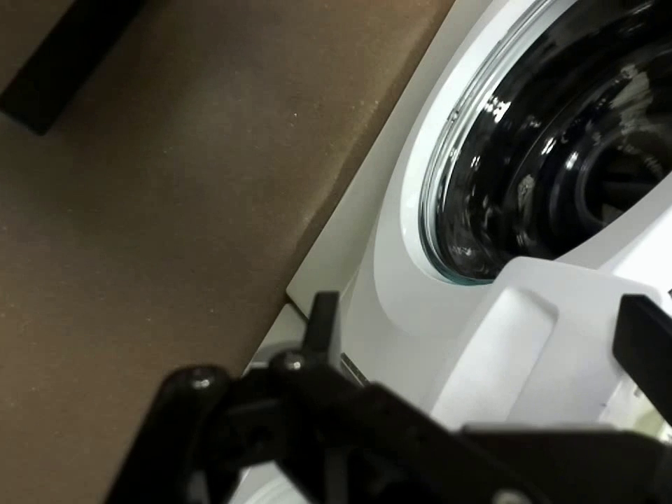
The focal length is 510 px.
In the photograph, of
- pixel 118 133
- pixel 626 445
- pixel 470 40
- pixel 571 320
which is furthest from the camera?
pixel 118 133

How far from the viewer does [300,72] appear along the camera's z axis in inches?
41.35

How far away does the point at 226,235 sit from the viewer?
1070mm

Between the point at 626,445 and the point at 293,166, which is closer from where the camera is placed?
the point at 626,445

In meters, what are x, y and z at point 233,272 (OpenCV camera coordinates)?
(-0.210, 0.043, 1.085)

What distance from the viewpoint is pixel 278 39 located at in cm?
102.9

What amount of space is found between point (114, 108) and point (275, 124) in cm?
29.2

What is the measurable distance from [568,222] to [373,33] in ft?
2.10

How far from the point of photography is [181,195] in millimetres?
1035

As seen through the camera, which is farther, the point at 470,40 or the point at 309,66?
the point at 309,66

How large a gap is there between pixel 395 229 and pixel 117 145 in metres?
0.62

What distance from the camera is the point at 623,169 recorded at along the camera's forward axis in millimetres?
621

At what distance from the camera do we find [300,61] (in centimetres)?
104.7

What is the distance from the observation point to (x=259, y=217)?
1.08m

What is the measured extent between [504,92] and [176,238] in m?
0.68

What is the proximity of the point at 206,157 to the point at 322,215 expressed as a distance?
0.26m

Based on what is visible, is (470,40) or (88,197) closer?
(470,40)

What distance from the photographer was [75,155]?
3.204 ft

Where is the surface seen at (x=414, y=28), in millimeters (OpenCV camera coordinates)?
(167, -476, 1084)

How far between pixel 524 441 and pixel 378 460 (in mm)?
29

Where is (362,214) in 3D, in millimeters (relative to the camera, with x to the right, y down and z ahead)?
(51, -69, 950)

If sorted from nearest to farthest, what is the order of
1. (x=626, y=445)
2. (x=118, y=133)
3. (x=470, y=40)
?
1. (x=626, y=445)
2. (x=470, y=40)
3. (x=118, y=133)

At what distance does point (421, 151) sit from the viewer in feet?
2.31
